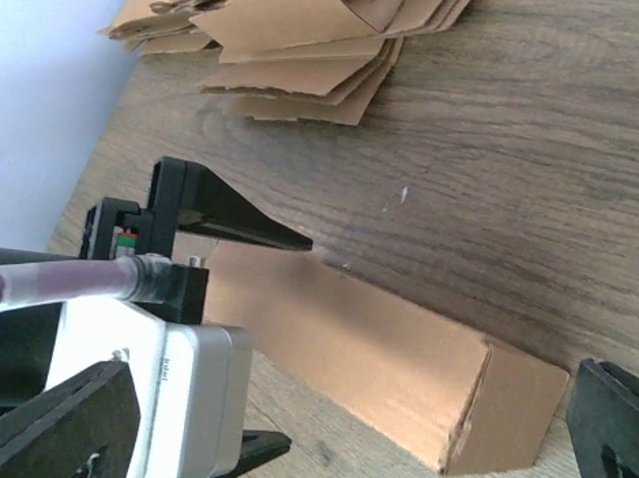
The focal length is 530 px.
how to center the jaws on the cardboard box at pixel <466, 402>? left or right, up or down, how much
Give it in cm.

4.2 centimeters right; 7.7 centimeters down.

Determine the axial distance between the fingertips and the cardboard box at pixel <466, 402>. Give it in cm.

Approx. 7.4 centimeters.

